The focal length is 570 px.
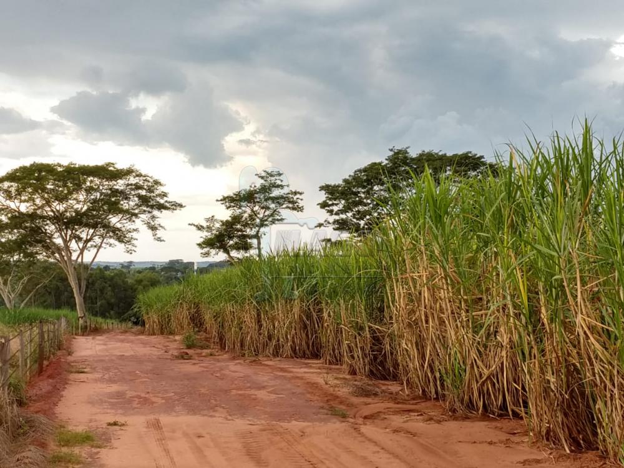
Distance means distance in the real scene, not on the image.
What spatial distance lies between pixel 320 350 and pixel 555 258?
262 inches

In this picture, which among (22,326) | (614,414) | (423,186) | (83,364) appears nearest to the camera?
(614,414)

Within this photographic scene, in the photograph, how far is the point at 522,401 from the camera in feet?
17.1

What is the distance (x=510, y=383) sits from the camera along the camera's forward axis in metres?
4.96

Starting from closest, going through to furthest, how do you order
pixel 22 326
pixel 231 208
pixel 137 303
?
pixel 22 326, pixel 137 303, pixel 231 208

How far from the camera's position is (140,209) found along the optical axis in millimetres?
25219

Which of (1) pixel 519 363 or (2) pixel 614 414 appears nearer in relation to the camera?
(2) pixel 614 414

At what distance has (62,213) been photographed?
2278cm

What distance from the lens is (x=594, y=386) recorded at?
3.69 m

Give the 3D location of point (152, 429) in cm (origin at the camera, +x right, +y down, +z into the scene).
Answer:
(-150, 184, 535)

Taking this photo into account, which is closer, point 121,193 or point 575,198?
point 575,198

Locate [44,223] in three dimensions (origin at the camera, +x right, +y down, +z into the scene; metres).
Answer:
(-10.80, -0.44, 22.95)

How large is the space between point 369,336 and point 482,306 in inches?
102

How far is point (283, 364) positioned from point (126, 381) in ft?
8.22

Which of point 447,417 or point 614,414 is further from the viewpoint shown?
point 447,417

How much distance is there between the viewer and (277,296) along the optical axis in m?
10.4

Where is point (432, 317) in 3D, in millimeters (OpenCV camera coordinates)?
(1192, 828, 5609)

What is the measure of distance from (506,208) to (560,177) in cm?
63

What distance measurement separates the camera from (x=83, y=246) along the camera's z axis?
2377 centimetres

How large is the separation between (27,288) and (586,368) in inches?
1465

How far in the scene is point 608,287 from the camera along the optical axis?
11.5 feet

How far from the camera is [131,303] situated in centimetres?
3872

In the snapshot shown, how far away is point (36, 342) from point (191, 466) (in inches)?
278
